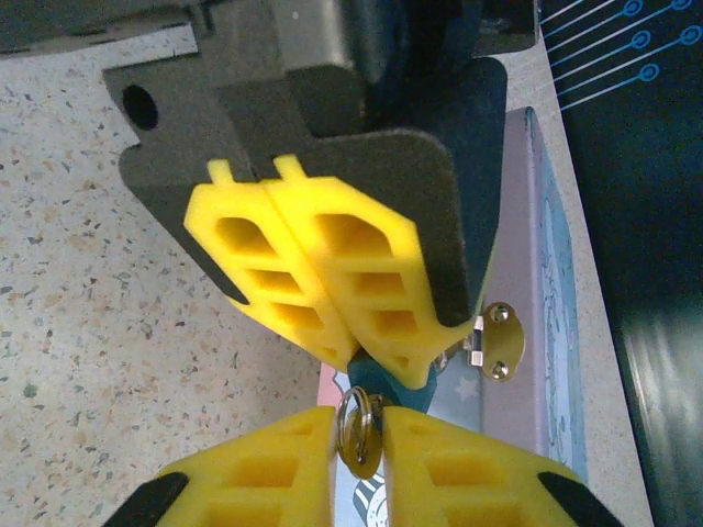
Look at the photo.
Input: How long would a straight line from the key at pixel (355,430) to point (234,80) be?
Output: Estimated: 0.069 meters.
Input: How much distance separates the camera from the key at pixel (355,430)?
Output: Roughly 0.087 meters from the viewpoint.
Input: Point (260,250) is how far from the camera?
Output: Point (260,250) sits about 0.072 meters away.
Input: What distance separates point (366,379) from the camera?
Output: It's 0.094 meters away.
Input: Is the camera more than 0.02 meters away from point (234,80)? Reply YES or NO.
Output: YES
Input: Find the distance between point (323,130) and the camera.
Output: Approximately 0.046 meters.
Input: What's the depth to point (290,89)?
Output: Approximately 0.043 meters.
